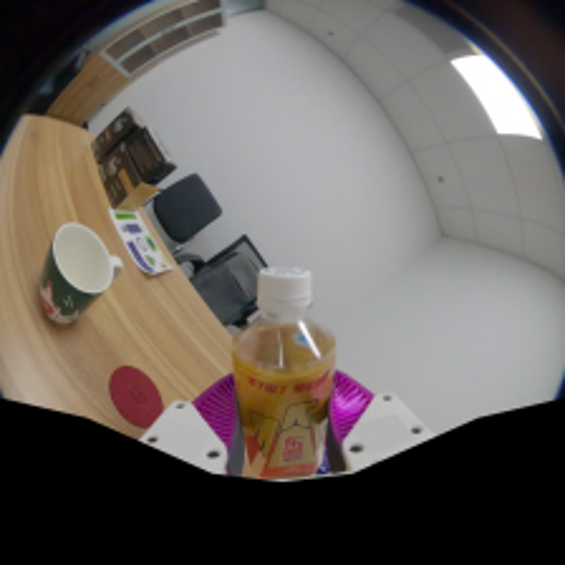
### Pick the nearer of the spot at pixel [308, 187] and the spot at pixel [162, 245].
spot at pixel [162, 245]

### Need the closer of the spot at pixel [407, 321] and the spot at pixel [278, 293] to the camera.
spot at pixel [278, 293]

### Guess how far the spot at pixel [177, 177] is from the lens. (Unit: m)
1.36

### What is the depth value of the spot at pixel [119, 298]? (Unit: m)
0.29

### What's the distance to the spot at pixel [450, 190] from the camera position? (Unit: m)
1.37

